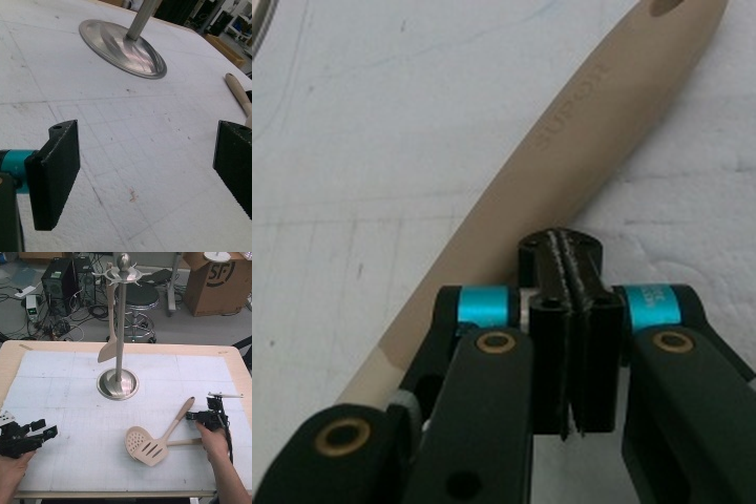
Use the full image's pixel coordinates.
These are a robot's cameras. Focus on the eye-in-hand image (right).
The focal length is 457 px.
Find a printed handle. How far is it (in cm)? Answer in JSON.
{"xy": [567, 135], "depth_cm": 9.6}
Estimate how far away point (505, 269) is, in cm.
10.0
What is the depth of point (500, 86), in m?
0.134
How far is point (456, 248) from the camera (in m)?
0.105
